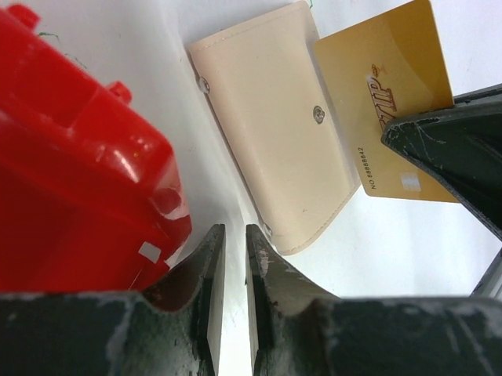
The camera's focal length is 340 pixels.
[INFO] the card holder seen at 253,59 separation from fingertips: 0.07 m
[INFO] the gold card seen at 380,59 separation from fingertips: 0.09 m
